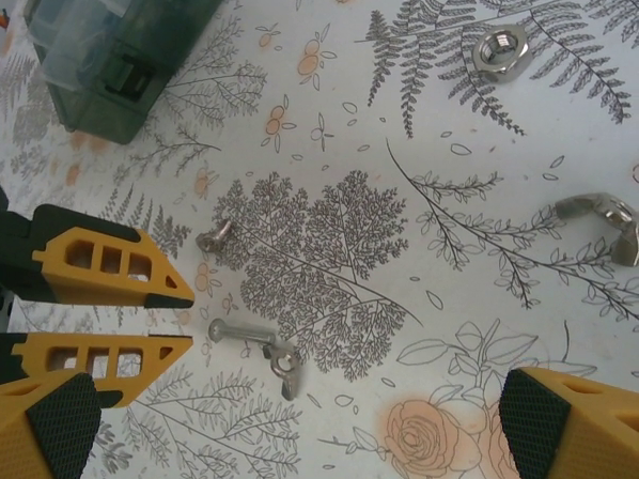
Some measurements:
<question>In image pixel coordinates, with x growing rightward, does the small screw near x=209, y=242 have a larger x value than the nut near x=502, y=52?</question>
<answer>no</answer>
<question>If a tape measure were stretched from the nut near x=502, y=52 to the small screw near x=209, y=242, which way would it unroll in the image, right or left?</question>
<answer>left</answer>
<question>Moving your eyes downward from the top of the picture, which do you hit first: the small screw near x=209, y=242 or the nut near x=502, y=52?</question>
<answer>the nut</answer>
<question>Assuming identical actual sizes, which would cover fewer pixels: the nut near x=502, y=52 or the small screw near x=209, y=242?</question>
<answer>the small screw</answer>
